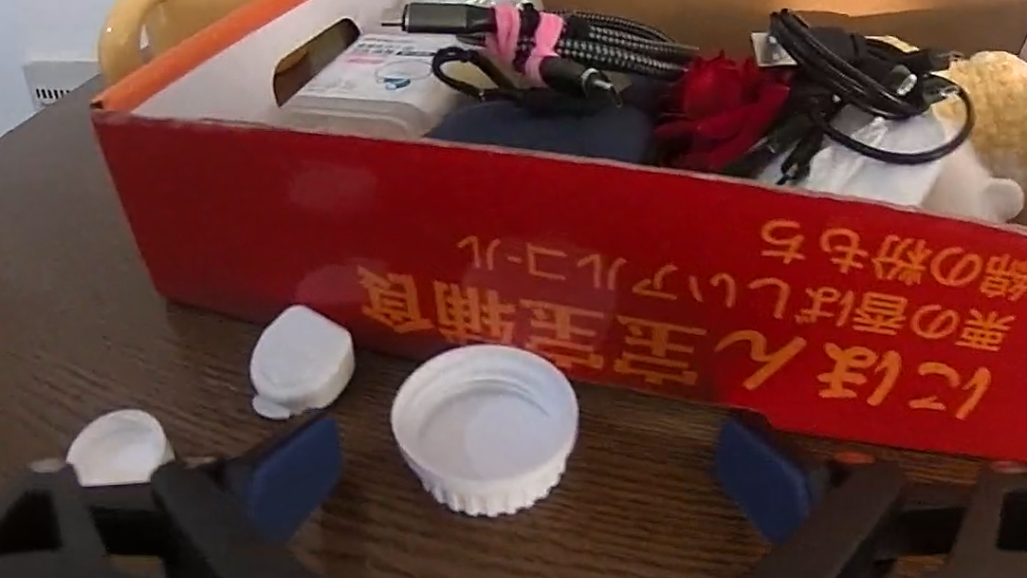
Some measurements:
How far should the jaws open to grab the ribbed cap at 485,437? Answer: ~41 millimetres
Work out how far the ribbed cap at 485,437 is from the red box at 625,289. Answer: ~44 millimetres
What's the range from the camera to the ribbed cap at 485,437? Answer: ~151 millimetres
